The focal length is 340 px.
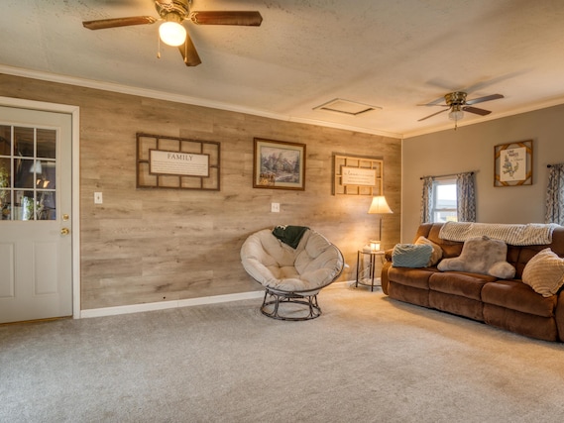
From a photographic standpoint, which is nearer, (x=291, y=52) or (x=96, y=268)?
(x=291, y=52)

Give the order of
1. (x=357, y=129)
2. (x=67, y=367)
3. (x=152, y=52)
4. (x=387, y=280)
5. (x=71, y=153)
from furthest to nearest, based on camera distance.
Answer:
1. (x=357, y=129)
2. (x=387, y=280)
3. (x=71, y=153)
4. (x=152, y=52)
5. (x=67, y=367)

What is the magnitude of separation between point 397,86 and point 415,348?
8.41 feet

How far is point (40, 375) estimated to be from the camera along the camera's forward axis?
2.30 m

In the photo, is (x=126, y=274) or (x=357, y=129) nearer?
(x=126, y=274)

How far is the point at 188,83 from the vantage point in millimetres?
3595

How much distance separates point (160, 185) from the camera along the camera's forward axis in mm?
3867

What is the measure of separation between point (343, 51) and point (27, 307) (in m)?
3.80

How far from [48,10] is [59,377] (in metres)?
2.44

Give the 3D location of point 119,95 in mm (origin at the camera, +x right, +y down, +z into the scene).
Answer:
(-1746, -1246, 3673)

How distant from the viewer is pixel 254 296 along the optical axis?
4.44 m

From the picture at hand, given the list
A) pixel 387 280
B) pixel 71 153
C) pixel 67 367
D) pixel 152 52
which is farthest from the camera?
pixel 387 280

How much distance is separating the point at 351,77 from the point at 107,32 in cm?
216

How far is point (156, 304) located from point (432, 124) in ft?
15.0

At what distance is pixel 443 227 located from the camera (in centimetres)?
454

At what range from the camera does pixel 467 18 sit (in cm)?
233

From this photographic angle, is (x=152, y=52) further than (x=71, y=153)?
No

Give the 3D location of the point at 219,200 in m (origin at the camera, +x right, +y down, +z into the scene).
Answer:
(-0.77, -0.13, 4.24)

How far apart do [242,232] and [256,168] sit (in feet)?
2.77

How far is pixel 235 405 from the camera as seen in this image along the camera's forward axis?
1.98 m

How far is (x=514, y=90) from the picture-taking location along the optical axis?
12.1ft

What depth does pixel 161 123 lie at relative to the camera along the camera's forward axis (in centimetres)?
389

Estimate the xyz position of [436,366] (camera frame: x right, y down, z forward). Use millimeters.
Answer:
(1126, 1126, 2521)
